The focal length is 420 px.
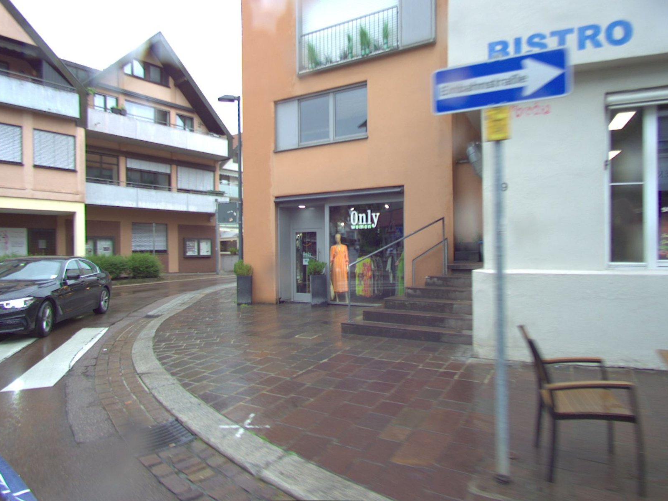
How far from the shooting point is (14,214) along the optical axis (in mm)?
18279

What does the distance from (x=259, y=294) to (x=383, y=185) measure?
4640mm

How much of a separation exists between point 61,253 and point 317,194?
1606 centimetres

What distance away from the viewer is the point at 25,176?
663 inches

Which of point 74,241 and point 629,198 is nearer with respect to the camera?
point 629,198

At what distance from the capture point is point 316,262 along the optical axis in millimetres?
13151

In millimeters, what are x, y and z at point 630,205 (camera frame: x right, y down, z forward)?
(3483, -518, 5045)

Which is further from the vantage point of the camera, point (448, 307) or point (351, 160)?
point (351, 160)

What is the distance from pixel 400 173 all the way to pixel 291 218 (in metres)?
3.69

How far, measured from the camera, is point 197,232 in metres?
26.2

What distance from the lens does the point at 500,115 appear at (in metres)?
2.61

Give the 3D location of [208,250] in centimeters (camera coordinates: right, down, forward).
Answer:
(-814, -2, 2681)

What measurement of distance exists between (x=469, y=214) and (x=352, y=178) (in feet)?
9.52

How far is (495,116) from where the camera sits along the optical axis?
2.64m

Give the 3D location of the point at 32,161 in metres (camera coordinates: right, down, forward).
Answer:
(-12.67, -3.62, 17.03)

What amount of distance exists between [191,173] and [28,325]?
2008 centimetres

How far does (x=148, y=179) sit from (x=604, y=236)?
2740cm

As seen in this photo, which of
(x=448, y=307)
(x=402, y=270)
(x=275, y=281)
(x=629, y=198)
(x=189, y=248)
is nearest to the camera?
(x=629, y=198)

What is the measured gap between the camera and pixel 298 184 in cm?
1117

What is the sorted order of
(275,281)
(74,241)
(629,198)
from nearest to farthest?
1. (629,198)
2. (275,281)
3. (74,241)

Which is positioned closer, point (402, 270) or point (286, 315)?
point (402, 270)

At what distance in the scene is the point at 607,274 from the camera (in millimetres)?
4896

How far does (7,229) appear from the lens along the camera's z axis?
61.0 ft
